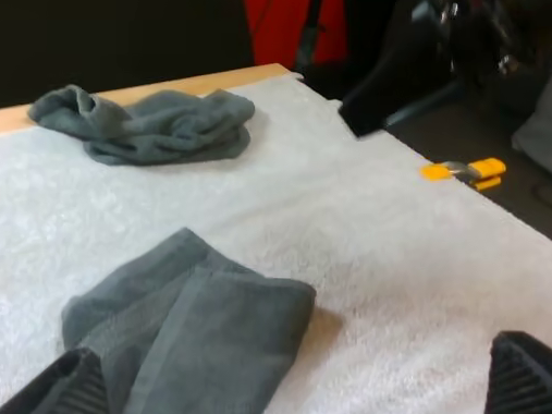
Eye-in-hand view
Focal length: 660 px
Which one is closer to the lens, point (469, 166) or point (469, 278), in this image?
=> point (469, 278)
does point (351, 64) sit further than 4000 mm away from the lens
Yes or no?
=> no
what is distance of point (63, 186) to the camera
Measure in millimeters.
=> 685
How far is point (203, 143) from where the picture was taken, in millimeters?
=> 747
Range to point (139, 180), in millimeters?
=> 717
